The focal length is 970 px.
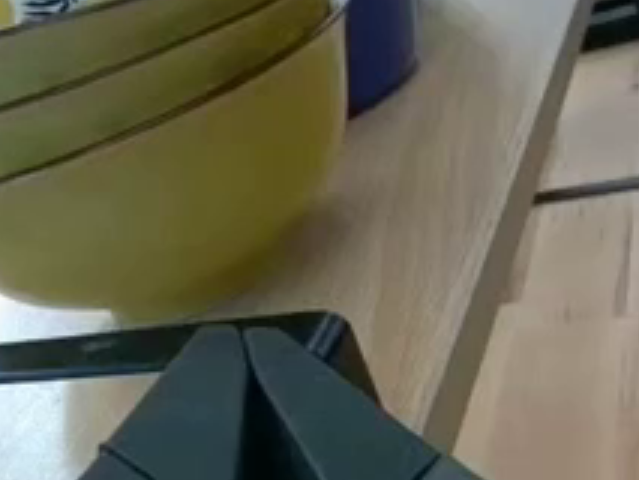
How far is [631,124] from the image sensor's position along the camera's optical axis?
1.983 feet

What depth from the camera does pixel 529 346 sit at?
1.433 feet

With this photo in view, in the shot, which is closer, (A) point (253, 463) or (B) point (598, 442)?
(A) point (253, 463)

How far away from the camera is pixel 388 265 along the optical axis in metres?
0.217

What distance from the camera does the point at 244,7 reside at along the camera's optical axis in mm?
194

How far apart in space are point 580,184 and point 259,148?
37.9cm

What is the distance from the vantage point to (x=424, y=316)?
0.196 m

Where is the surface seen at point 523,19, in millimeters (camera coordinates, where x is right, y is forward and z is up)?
(70, 355, 78)

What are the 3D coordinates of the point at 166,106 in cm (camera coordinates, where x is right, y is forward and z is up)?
(-3.0, 18.9, 2.6)

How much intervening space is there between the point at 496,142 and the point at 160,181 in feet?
0.339

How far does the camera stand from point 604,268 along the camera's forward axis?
18.59 inches

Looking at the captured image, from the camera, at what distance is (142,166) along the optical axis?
19.1 cm

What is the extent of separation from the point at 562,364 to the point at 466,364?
240 mm

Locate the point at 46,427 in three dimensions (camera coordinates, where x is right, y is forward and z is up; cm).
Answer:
(-5.7, 19.7, -3.9)

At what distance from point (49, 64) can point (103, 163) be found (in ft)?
0.073

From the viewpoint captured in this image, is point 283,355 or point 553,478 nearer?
point 283,355

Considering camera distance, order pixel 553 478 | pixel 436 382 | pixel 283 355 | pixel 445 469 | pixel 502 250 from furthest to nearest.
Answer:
pixel 553 478
pixel 502 250
pixel 436 382
pixel 283 355
pixel 445 469

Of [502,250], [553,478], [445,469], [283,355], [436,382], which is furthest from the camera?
[553,478]

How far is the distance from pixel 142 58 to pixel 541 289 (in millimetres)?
326

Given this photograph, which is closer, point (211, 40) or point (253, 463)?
point (253, 463)

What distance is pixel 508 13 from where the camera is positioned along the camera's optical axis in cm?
36.5

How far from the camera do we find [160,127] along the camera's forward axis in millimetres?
187
